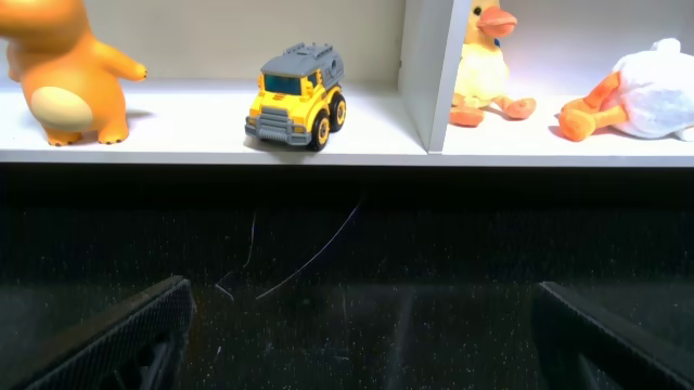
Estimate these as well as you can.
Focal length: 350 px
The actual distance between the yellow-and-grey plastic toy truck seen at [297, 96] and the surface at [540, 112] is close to 27 cm.
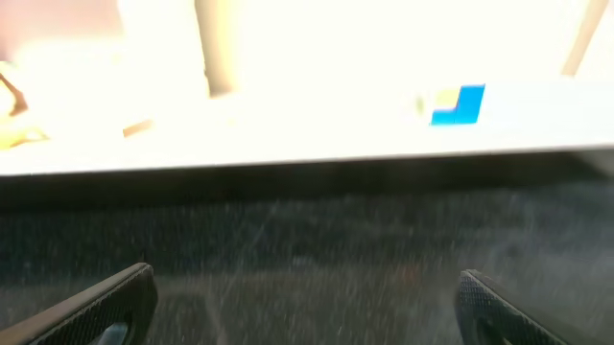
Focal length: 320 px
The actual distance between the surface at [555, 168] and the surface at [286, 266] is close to 37 cm.
